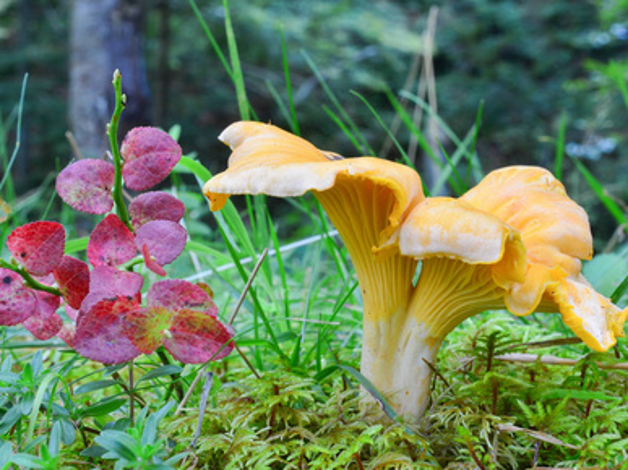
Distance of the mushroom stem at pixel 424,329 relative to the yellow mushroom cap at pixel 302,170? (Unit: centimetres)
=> The distance of the yellow mushroom cap at pixel 302,170 from the mushroom stem at pixel 424,329 is about 6.5 cm.
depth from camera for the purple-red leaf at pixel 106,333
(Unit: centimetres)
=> Relative to the camera, the purple-red leaf at pixel 106,333 sits at a depth of 18.9 cm.
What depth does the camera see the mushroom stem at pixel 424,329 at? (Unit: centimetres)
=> Relative to the camera, the mushroom stem at pixel 424,329 sits at a depth of 22.6 cm.
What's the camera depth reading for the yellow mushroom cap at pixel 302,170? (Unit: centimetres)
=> The yellow mushroom cap at pixel 302,170 has a depth from the camera of 19.0 cm.
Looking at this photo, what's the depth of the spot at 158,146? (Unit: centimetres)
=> From the viewpoint of this photo, the spot at 158,146 is 20.1 cm away.
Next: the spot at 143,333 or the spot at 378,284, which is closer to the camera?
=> Of the spot at 378,284 and the spot at 143,333, the one nearer the lens is the spot at 143,333.
